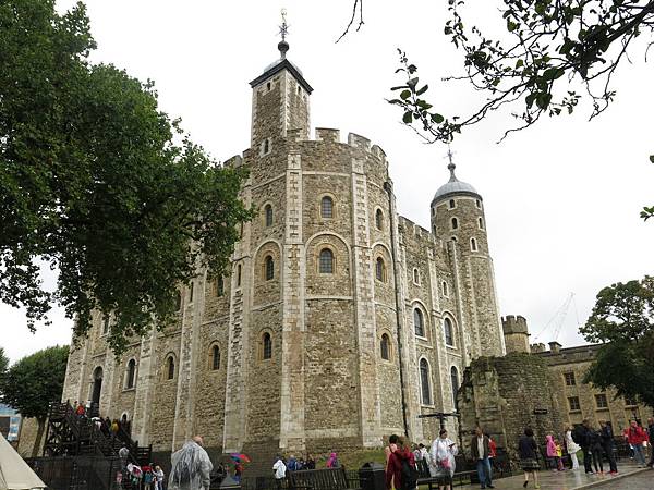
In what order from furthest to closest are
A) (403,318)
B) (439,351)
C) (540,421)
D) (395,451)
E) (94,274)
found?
1. (439,351)
2. (403,318)
3. (540,421)
4. (94,274)
5. (395,451)

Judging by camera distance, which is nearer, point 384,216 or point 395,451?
point 395,451

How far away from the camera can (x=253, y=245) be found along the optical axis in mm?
24031

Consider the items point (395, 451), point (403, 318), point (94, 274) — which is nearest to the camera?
point (395, 451)

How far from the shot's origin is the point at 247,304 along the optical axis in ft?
75.6

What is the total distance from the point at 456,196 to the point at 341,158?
16592 mm

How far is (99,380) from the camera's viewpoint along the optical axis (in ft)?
105

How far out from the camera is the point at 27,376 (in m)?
37.0

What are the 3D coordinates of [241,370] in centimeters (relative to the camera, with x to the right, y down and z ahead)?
(-359, 528, 2184)

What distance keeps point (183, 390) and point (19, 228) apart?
14.9 m

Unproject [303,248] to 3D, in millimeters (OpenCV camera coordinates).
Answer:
(-1018, 166, 22625)

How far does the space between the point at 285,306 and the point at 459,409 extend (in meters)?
8.05

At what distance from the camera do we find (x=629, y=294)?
28.3 meters

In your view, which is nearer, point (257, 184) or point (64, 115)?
point (64, 115)

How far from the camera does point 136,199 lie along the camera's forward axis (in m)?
13.6

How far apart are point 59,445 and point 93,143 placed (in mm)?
12871

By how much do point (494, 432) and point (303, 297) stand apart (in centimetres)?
896

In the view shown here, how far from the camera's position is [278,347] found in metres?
21.2

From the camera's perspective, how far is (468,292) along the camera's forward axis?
34.7m

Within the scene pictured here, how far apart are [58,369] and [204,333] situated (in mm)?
19719

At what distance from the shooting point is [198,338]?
25484 millimetres

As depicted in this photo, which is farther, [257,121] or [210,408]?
[257,121]

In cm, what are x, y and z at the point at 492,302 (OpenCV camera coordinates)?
(1105, 383, 3484)
